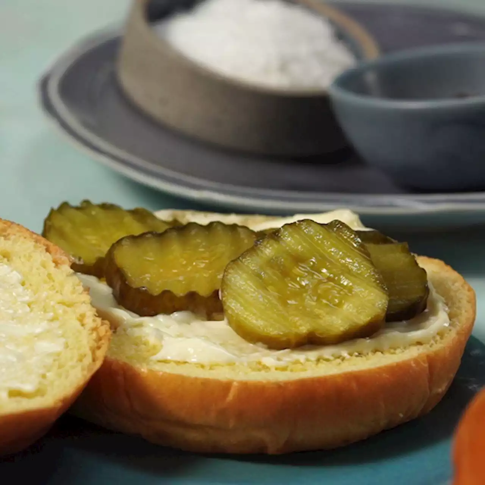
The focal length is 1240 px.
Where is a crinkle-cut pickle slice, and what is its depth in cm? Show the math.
Position in the image: (305, 288)
Endpoints: (222, 294), (384, 282)
Span in the image = √((384 − 222)² + (294 − 282)²) = 162 px
Real span ≈ 4.0 cm
Depth = focal length × real span / span in the image = 1240 × 4.0 / 162 = 30.6 cm
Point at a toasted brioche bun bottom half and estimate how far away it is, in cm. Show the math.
Position in the image: (282, 393)
Endpoints: (76, 413), (460, 358)
Span in the image = √((460 − 76)² + (413 − 358)²) = 388 px
Real span ≈ 9.3 cm
Depth = focal length × real span / span in the image = 1240 × 9.3 / 388 = 29.7 cm
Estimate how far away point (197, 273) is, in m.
0.32
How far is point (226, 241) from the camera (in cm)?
32.9
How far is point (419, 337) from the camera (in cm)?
31.3
